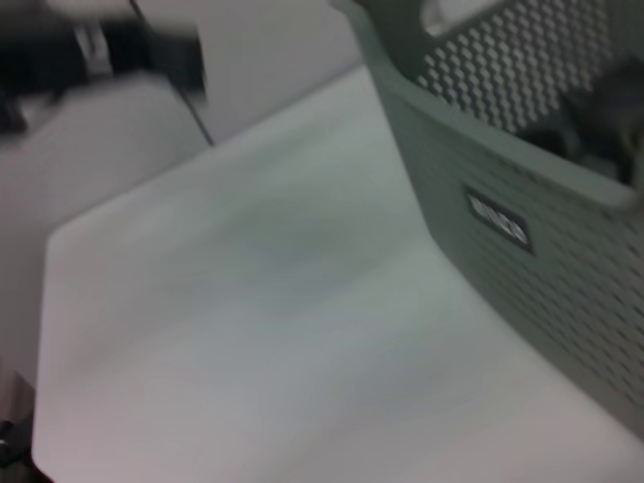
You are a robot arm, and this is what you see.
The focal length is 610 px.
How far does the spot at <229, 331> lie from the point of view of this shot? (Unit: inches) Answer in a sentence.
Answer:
Relative to the camera, the spot at <229, 331> sits at a depth of 19.4 in.
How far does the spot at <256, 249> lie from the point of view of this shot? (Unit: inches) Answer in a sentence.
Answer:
Relative to the camera, the spot at <256, 249> sits at a depth of 22.5 in.
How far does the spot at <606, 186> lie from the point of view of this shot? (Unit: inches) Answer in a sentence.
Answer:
Relative to the camera, the spot at <606, 186> sits at a depth of 8.2 in.
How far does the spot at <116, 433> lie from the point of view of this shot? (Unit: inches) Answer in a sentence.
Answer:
Relative to the camera, the spot at <116, 433> sits at a depth of 17.9 in.
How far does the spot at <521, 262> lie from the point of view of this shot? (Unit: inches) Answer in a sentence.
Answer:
Relative to the camera, the spot at <521, 262> sits at a depth of 12.2 in.
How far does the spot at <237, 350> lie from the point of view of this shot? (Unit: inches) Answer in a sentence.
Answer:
Relative to the camera, the spot at <237, 350> sits at a depth of 18.6 in.
